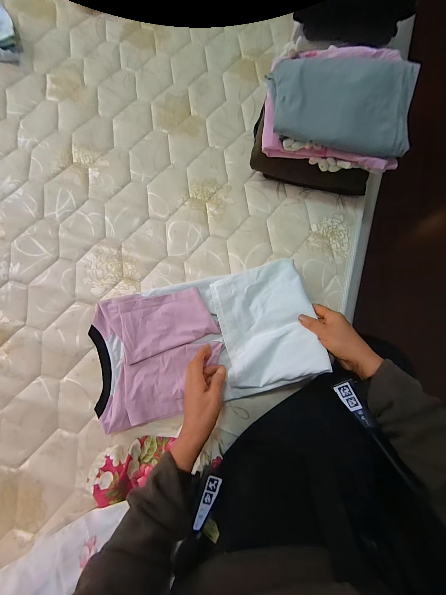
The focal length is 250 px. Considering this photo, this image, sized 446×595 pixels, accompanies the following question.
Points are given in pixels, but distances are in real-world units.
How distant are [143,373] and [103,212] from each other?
1.184ft

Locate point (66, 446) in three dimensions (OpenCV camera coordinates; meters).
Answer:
(-0.277, 0.263, 0.435)

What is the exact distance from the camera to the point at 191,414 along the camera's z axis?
0.365 m

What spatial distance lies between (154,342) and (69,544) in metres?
0.294

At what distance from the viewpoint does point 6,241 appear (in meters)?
0.518

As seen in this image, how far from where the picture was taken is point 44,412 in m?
0.445

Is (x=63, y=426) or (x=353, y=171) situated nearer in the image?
(x=63, y=426)

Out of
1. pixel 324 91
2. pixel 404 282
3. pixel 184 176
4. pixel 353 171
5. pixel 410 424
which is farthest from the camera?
pixel 404 282

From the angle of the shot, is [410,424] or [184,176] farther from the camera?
[184,176]

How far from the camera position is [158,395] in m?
0.445

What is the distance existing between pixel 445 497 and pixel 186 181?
0.654 metres

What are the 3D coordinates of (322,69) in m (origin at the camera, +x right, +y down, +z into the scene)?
(0.180, -0.411, 0.444)

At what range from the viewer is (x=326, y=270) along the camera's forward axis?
20.62 inches

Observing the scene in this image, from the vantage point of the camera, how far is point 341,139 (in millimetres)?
437

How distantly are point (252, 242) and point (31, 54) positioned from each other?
0.756 meters

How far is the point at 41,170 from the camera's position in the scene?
0.556 m

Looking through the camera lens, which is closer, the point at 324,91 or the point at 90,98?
the point at 324,91

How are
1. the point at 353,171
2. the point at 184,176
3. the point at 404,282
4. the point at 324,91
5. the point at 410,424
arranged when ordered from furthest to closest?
the point at 404,282 > the point at 184,176 > the point at 353,171 > the point at 324,91 > the point at 410,424

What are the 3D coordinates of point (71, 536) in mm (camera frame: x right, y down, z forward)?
(-208, 329, 338)

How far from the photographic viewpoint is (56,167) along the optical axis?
0.559m

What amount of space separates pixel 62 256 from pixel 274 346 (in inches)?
18.63

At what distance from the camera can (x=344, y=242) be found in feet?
1.771

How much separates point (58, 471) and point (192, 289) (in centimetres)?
39.4
